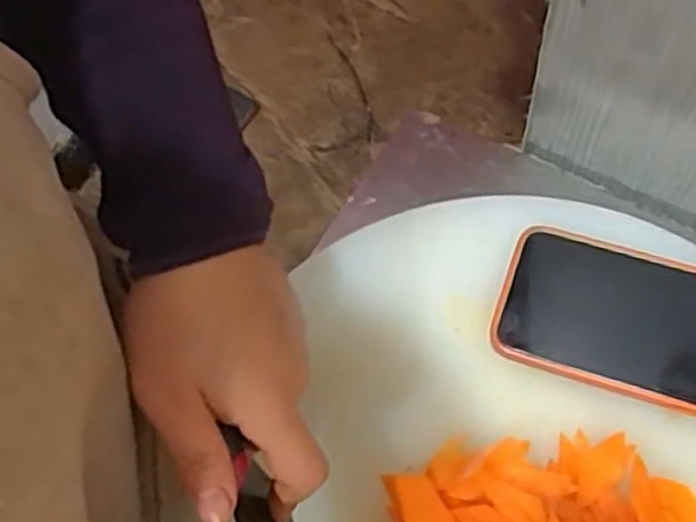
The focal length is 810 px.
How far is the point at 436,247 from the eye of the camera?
469mm

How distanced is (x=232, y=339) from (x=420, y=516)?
0.495 feet

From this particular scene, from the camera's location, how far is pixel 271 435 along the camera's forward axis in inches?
12.90

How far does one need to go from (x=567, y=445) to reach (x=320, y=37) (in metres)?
1.332

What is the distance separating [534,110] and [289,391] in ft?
0.969

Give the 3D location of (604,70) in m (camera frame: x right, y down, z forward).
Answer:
(0.150, -0.111, 0.460)

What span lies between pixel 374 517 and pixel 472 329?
4.45 inches

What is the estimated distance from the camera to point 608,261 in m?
0.446

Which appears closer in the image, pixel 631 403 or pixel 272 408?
pixel 272 408

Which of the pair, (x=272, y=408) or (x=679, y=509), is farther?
(x=679, y=509)

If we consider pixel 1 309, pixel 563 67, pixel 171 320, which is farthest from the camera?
pixel 563 67

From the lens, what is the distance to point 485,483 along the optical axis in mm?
395

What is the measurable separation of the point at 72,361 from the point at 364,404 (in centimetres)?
22.1

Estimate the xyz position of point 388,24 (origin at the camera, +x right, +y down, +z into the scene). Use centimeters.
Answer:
(8.1, -46.8, 160.1)

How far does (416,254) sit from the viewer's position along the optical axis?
0.469m

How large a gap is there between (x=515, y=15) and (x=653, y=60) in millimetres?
1221

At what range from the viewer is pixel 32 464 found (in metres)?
0.230

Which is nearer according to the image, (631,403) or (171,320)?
(171,320)

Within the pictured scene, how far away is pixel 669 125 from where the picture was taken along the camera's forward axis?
47.1 centimetres

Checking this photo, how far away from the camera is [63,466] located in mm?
247

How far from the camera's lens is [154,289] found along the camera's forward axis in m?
0.313

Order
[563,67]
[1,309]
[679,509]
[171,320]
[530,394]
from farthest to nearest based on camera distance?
[563,67] → [530,394] → [679,509] → [171,320] → [1,309]

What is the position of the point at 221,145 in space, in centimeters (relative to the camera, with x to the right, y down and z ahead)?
(-5.1, -4.7, 33.9)
